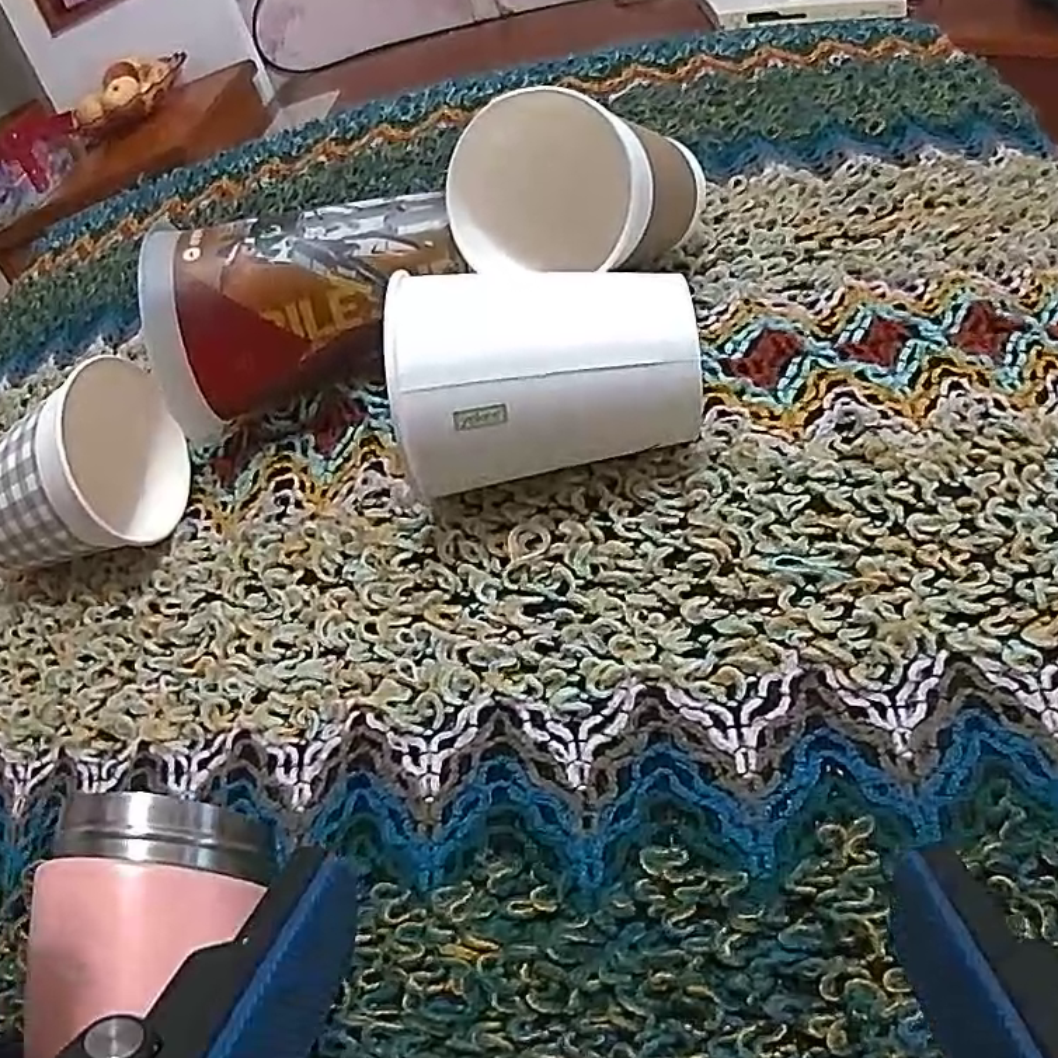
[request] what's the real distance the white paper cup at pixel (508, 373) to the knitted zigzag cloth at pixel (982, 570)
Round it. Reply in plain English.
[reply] The Euclidean distance from the white paper cup at pixel (508, 373) to the knitted zigzag cloth at pixel (982, 570) measures 6 in.
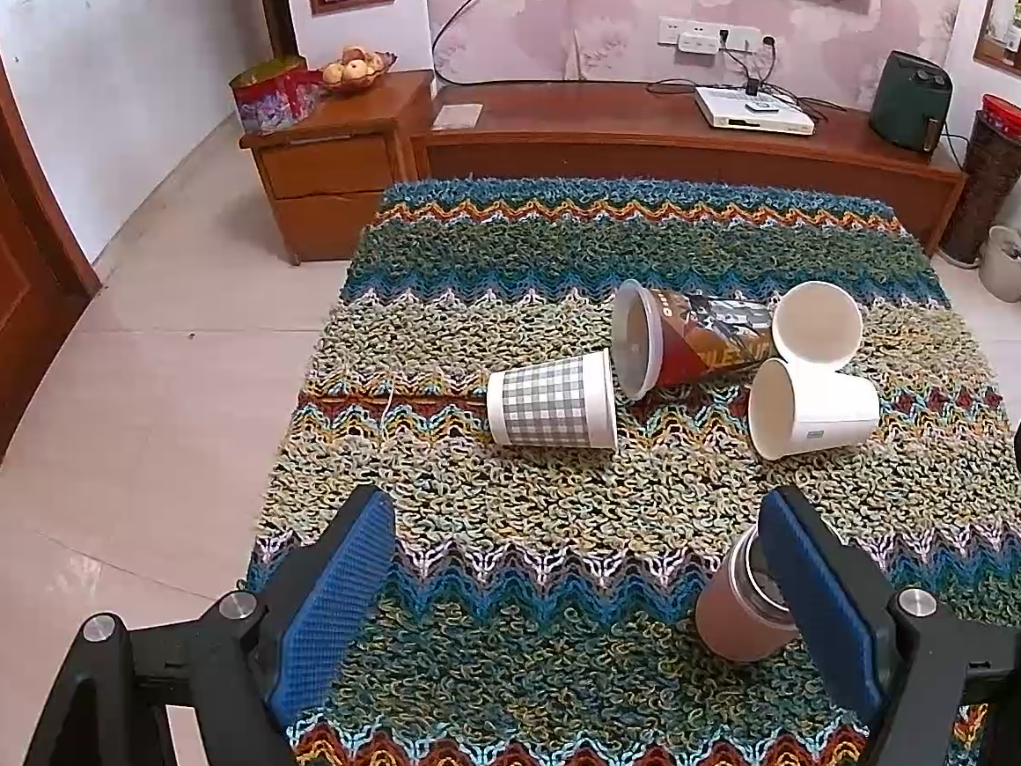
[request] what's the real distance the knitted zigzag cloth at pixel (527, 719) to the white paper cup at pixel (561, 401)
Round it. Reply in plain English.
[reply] The Euclidean distance from the knitted zigzag cloth at pixel (527, 719) to the white paper cup at pixel (561, 401) measures 8 in.
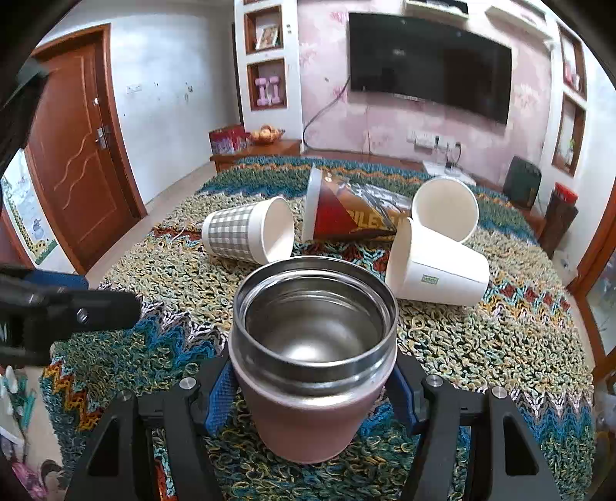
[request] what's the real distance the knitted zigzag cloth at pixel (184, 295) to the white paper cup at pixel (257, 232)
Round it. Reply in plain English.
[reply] The Euclidean distance from the knitted zigzag cloth at pixel (184, 295) to the white paper cup at pixel (257, 232) measures 4 in.
